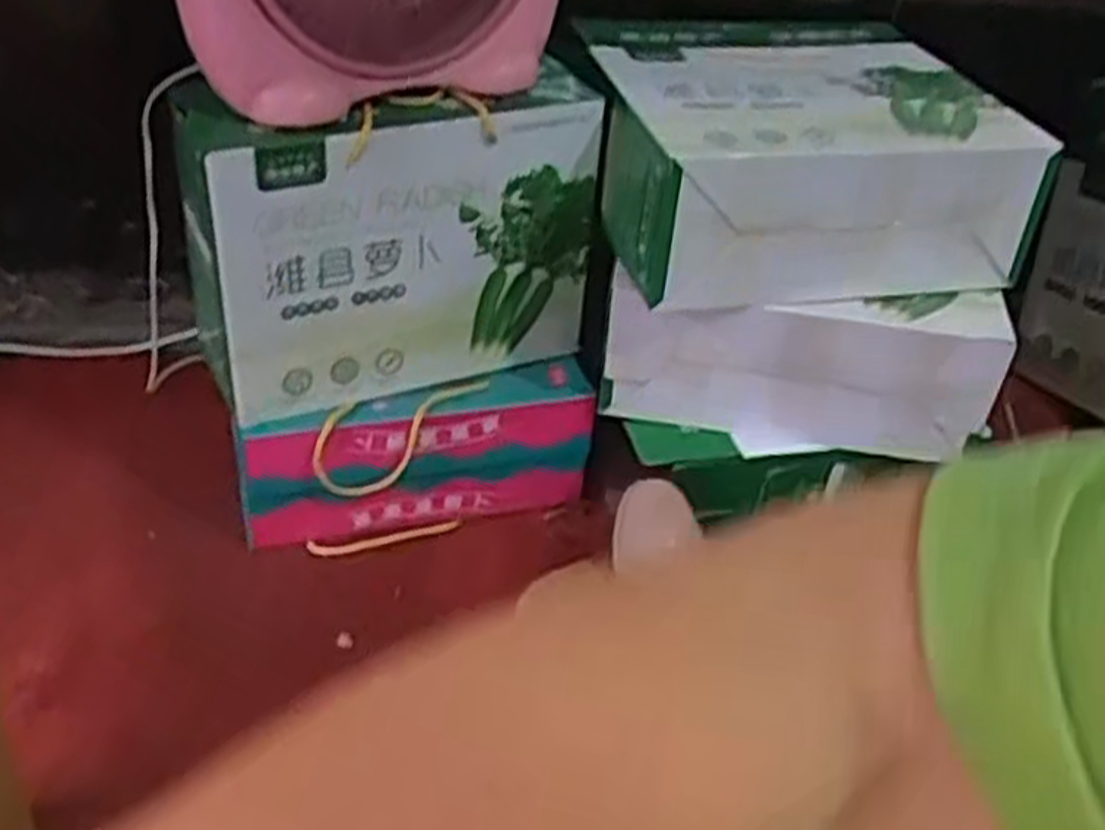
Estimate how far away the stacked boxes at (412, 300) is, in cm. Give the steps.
Edges: (388, 98), (388, 532)
Real size ~ 39.2 cm
Size in the image = 532 - 98 = 434 px
Focal length ~ 1110 px
Distance = focal length * real size / size in the image = 1110 * 39.2 / 434 = 100.3 cm
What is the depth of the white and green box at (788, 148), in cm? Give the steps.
Edges: (603, 163), (1056, 163)
Real size ~ 41.5 cm
Size in the image = 1056 - 603 = 453 px
Distance = focal length * real size / size in the image = 1110 * 41.5 / 453 = 101.7 cm
